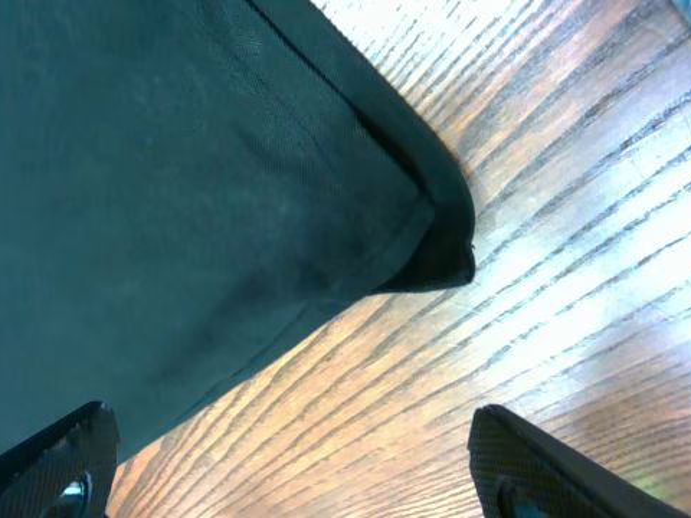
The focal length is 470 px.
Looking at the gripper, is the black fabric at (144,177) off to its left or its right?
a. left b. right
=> a
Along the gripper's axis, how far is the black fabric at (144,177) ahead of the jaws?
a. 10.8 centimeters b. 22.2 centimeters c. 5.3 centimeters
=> a
